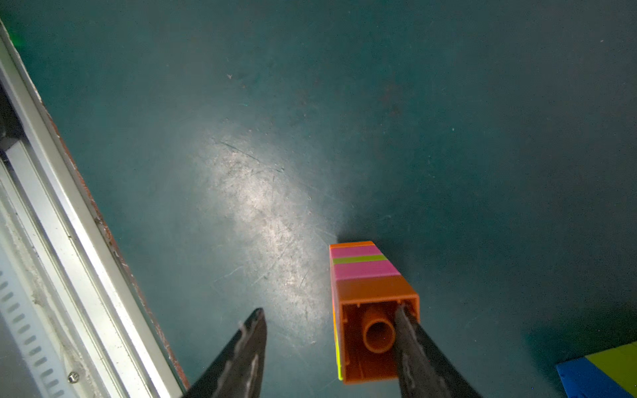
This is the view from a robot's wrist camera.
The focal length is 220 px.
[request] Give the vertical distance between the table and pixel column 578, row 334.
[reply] Roughly 0.0 cm
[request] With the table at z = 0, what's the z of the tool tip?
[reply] Roughly 7.9 cm
